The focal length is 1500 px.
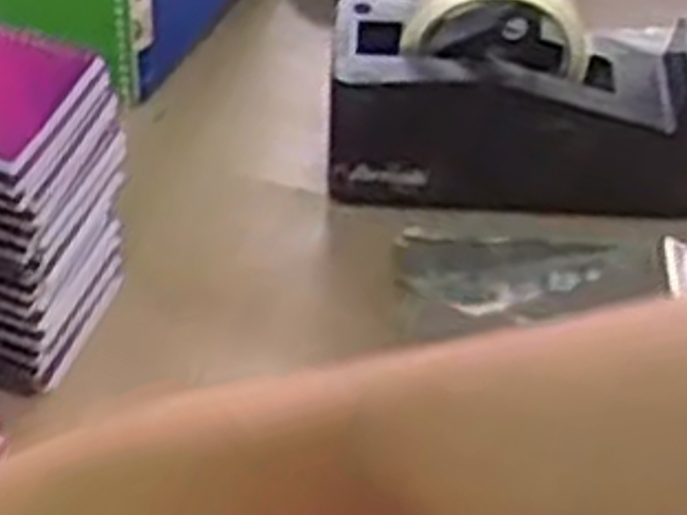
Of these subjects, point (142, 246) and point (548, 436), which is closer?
point (548, 436)

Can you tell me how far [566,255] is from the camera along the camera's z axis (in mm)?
888

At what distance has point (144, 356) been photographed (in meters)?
0.777

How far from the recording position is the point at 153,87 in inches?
37.06

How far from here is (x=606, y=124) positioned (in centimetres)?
84.9

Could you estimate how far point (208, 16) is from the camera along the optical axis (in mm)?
936

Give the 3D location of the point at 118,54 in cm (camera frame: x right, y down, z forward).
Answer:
(-13.9, -12.6, 91.6)

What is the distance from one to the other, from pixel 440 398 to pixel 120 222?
46.2cm

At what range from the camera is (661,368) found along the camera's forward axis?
35.8 cm

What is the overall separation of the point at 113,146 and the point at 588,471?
0.426 m

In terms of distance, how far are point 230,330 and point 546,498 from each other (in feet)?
1.483

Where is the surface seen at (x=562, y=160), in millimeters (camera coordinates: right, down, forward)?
(120, -54, 862)

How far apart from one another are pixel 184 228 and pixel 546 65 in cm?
22.0

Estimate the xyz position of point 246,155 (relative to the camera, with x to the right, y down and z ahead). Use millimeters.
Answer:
(-60, -62, 914)

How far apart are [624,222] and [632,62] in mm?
91

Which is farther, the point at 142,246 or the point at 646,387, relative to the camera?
the point at 142,246

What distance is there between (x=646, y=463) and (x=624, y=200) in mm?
548

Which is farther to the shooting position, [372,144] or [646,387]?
[372,144]

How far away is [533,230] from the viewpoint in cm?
88.6

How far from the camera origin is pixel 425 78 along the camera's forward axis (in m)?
0.824

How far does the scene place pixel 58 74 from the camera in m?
0.686
